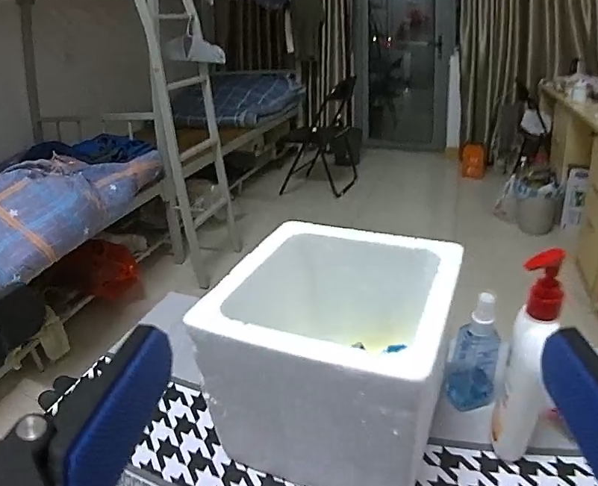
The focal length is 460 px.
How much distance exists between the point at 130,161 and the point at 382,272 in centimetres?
165.9

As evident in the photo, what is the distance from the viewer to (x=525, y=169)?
8.045ft

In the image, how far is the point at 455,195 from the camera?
2.914 m

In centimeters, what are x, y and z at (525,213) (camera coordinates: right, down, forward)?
(124.8, -14.5, 231.8)

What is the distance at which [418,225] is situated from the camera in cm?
255.8

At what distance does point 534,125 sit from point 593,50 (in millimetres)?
1019

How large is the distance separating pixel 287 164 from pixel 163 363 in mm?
3634

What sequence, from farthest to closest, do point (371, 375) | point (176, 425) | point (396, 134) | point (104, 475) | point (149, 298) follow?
1. point (396, 134)
2. point (149, 298)
3. point (176, 425)
4. point (371, 375)
5. point (104, 475)

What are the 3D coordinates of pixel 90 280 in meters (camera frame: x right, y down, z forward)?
(-0.890, 0.172, 1.809)

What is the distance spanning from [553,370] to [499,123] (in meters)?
3.435

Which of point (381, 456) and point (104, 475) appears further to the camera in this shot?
point (381, 456)

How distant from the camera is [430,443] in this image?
1.259ft

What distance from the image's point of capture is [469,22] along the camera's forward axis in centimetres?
313.1

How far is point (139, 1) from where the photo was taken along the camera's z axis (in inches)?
61.77

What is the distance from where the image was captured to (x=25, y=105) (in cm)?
218.2

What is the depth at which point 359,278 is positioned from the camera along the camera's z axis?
0.426 m

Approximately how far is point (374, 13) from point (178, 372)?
148.73 inches

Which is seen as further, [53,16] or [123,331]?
[53,16]

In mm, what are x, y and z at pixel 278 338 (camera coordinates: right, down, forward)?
(-14, 62, 292)

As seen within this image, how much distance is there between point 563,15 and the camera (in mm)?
2833

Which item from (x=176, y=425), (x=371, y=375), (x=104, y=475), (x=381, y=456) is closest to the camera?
(x=104, y=475)

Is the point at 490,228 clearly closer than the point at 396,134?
Yes

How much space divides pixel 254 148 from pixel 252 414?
309.2 cm
